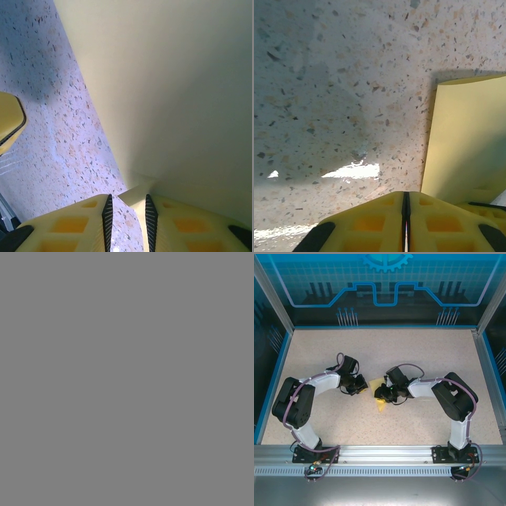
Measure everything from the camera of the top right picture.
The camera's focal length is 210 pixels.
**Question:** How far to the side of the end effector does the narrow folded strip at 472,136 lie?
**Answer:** 4.5 centimeters right, roughly.

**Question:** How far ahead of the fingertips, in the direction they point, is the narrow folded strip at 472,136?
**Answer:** 5.6 centimeters.

